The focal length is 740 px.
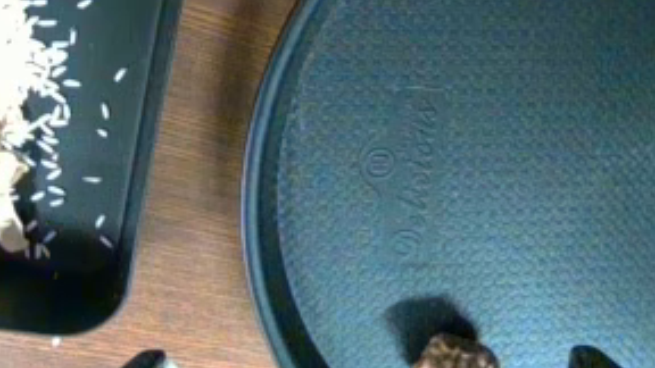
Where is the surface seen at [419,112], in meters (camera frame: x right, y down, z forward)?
(0.041, -0.032, 0.323)

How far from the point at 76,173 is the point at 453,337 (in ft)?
0.61

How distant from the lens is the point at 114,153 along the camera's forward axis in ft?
1.03

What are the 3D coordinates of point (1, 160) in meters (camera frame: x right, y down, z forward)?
(-0.129, -0.010, 0.300)

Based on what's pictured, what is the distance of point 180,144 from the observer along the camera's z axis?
1.048 ft

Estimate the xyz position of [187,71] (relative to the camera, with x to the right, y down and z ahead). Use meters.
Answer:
(-0.058, -0.047, 0.310)

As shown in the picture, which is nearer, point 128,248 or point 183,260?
point 128,248

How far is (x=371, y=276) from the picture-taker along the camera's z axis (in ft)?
1.14

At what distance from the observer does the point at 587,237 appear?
35.5cm

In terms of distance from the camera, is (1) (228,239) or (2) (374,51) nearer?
(2) (374,51)

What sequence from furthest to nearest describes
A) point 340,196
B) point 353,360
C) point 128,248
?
point 353,360 → point 340,196 → point 128,248

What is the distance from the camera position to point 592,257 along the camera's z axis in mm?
359

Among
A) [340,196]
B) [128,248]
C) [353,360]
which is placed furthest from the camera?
[353,360]

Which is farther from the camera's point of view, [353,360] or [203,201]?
[353,360]

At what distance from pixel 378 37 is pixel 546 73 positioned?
7.9 cm

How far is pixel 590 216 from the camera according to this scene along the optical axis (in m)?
0.35

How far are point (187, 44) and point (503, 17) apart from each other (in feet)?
0.44

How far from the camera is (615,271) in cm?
36.4

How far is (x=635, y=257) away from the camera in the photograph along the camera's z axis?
36.3 centimetres

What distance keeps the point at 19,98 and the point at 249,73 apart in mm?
92

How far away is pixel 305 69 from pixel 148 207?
0.09m

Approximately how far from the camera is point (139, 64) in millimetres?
303

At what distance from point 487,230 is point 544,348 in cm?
7.4
